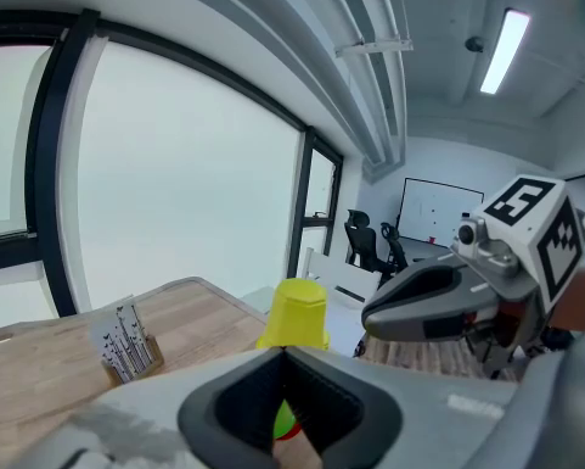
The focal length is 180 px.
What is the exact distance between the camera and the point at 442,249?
2308mm

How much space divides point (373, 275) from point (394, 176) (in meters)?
2.679

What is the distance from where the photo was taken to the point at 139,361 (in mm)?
212

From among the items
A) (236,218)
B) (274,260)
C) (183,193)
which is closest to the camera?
(183,193)

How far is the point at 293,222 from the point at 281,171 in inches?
18.63

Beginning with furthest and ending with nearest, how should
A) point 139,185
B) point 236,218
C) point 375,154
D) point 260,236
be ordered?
point 375,154
point 260,236
point 236,218
point 139,185

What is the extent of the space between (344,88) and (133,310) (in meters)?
1.723

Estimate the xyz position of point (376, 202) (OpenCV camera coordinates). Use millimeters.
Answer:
(1365, -527, 2890)

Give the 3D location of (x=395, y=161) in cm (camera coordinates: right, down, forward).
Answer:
(160.0, -114.6, 261.7)

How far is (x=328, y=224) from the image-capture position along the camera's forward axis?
2351 millimetres

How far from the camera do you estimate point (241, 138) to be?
3.550 feet

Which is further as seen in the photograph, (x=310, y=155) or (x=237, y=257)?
(x=310, y=155)

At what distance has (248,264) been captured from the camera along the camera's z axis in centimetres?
135.2

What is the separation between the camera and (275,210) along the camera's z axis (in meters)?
1.501

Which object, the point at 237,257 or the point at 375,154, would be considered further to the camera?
the point at 375,154

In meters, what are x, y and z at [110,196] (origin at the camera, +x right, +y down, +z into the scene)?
(-0.746, -0.178, 0.554)

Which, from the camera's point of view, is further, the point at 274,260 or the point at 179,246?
the point at 274,260

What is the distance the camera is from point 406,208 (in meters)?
2.504

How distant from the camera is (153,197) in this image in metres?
0.719

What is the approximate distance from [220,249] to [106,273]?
0.651 m

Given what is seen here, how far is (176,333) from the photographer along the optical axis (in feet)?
1.114

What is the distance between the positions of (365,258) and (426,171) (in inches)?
70.08

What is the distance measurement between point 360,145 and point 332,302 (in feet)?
6.526
